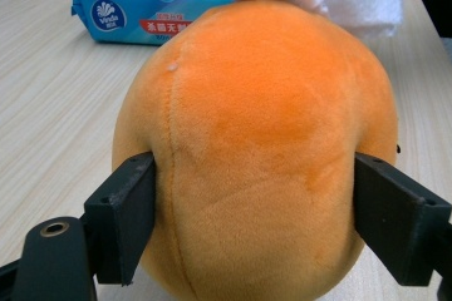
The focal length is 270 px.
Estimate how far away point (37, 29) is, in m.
0.309
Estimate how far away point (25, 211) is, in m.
0.159
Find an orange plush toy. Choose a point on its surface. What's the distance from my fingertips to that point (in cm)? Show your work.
Where the fingertips would meet: at (252, 166), depth: about 11.2 cm
Orange plush toy: at (258, 103), depth: about 6.9 cm
Ahead = object depth - fingertip depth = 6.9 - 11.2 = -4.3 cm
Right of the fingertips: about -0.3 cm
Down from the fingertips: about -1.8 cm
Straight-line distance = sqrt(ahead^2 + right^2 + down^2) = sqrt((-4.3)^2 + (-0.3)^2 + (-1.8)^2) = 4.7 cm
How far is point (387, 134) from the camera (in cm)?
9.0
